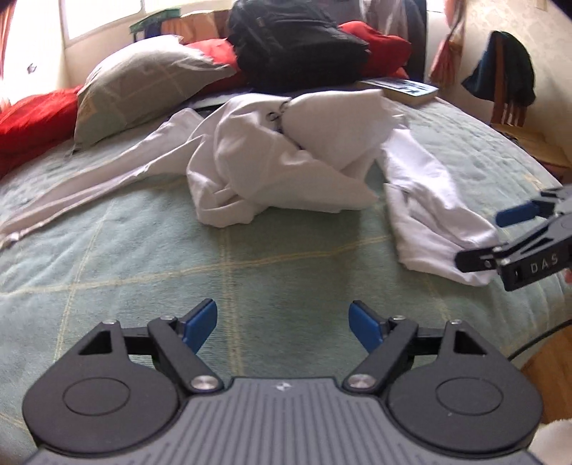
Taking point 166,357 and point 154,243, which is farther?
point 154,243

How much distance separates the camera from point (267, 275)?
0.676 feet

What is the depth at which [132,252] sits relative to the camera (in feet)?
0.75

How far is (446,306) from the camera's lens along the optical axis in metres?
0.18

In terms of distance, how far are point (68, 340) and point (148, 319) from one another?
8.4 cm

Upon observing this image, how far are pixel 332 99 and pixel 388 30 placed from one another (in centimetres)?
190.4

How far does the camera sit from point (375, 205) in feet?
0.86

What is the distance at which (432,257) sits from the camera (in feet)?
0.69

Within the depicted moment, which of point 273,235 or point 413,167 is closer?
point 273,235

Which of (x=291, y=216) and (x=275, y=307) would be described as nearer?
(x=275, y=307)

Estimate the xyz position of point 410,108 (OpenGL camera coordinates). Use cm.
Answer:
(31.7, 32.9, -55.1)

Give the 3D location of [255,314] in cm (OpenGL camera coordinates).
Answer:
(-1.9, -5.1, -18.2)

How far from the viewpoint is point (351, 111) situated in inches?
7.89

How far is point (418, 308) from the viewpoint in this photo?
178 mm

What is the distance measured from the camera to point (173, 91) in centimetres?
53.7

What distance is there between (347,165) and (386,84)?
611 millimetres

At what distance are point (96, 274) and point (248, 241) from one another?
0.15 m
